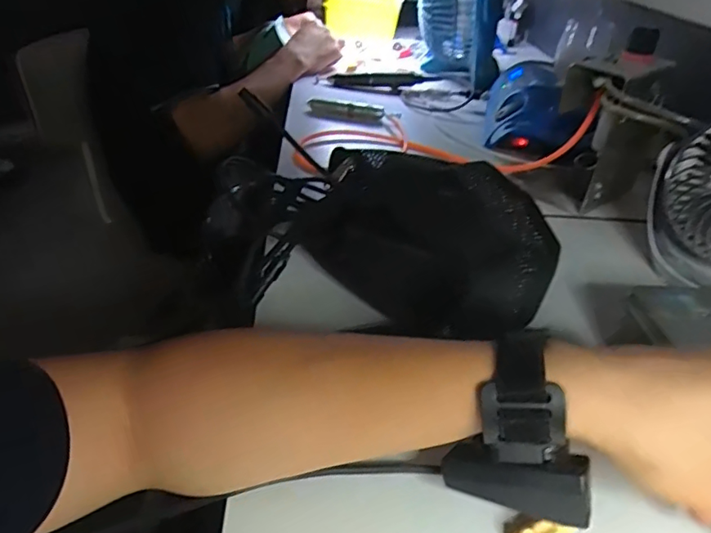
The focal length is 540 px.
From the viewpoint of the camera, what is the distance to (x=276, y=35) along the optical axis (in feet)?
3.036

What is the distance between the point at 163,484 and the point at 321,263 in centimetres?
20.3

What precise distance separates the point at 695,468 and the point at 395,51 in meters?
1.021

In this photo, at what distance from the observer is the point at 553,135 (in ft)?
2.250

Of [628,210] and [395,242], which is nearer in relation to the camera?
[395,242]

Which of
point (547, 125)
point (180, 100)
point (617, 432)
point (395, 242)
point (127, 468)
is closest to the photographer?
point (617, 432)

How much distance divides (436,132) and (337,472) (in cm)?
55.2

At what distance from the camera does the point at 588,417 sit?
0.233m

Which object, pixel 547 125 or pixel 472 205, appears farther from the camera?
pixel 547 125

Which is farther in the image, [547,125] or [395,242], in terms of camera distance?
[547,125]

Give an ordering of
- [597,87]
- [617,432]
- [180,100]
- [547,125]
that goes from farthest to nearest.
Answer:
1. [180,100]
2. [547,125]
3. [597,87]
4. [617,432]

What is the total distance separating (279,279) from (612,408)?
24.5cm

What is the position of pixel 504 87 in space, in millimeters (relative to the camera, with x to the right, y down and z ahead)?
(222, -266, 800)

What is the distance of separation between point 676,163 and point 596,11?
2.243ft

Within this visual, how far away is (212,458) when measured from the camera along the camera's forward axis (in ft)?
0.883

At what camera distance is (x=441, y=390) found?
251mm

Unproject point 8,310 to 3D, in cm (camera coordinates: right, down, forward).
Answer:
(-74.5, 9.4, 115.1)

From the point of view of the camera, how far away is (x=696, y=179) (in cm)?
45.6

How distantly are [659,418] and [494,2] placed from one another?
829 millimetres

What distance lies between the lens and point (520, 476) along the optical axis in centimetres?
25.8

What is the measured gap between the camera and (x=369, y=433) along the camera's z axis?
265mm

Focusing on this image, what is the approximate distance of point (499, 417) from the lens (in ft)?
0.769

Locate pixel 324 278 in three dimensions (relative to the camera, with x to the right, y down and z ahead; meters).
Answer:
(-0.024, 0.009, 0.426)
